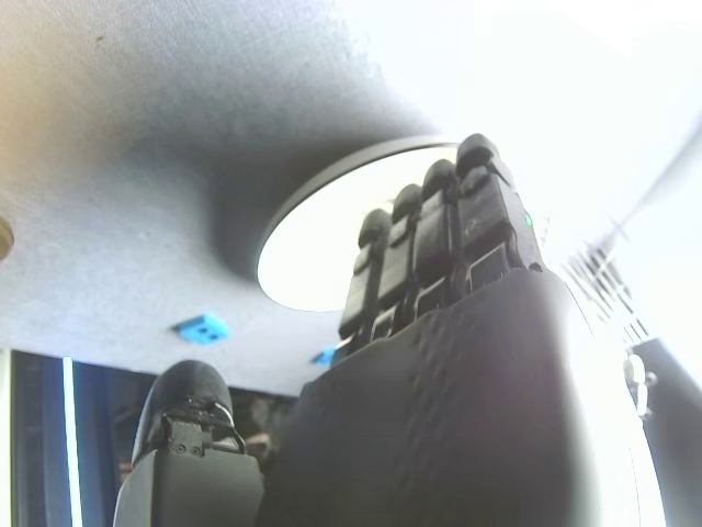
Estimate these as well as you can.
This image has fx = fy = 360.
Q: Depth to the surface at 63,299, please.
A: ~0.214 meters
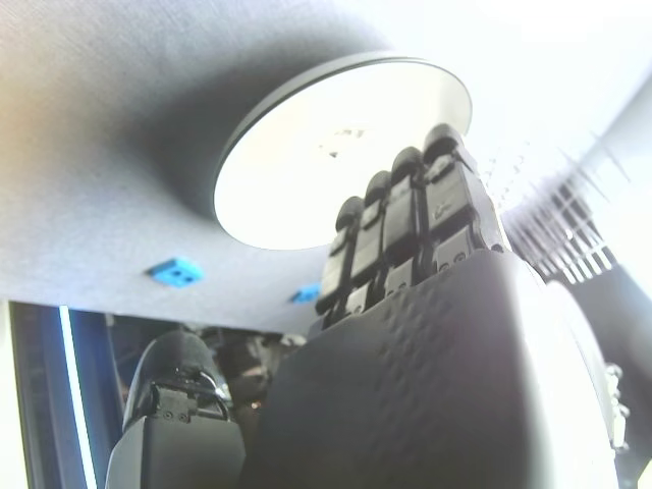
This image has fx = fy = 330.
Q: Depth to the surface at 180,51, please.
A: ~0.144 meters
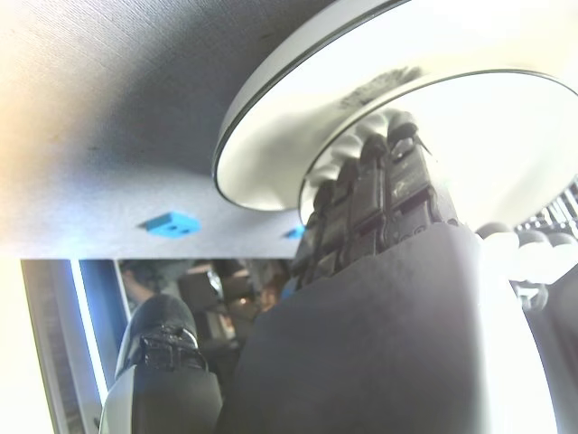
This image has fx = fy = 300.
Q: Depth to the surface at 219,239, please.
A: ~0.355 meters
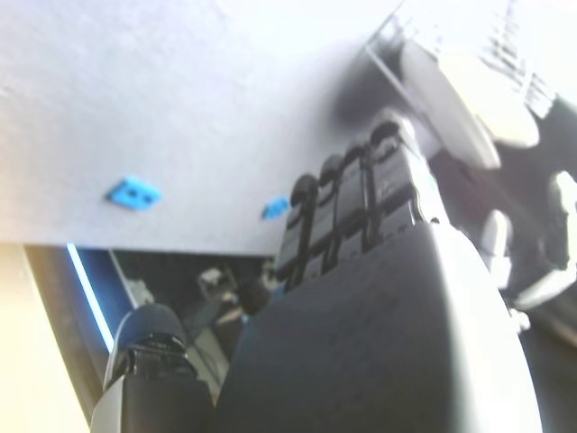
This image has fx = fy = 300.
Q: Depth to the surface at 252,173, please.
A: ~0.396 meters
